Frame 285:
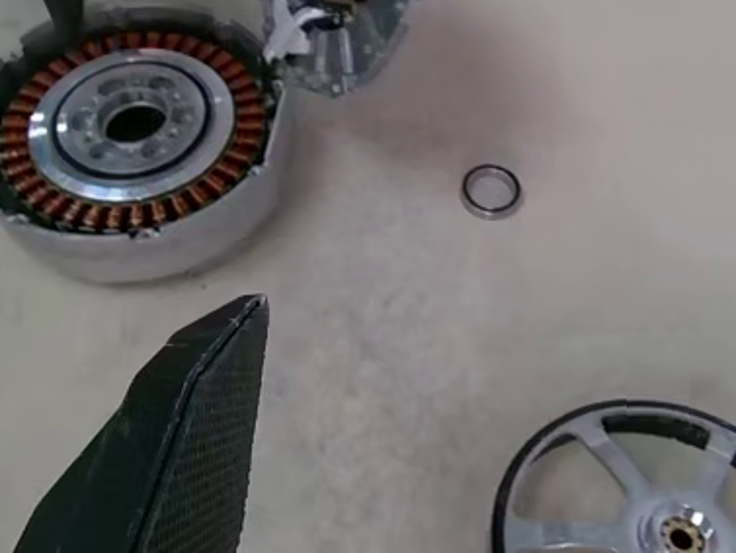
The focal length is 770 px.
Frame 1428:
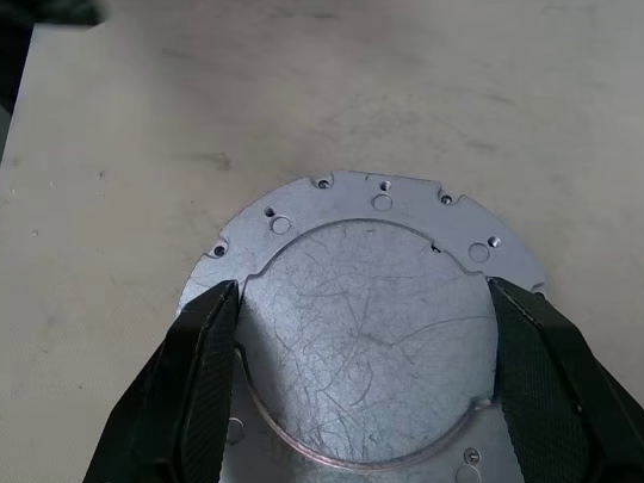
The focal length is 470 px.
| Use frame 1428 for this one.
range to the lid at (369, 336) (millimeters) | 99 |
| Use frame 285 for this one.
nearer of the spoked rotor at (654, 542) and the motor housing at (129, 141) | spoked rotor |
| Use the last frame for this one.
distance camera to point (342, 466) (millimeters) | 90 |
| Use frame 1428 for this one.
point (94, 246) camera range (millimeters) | 170 |
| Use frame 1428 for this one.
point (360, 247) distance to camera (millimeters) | 108 |
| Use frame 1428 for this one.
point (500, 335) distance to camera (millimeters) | 97 |
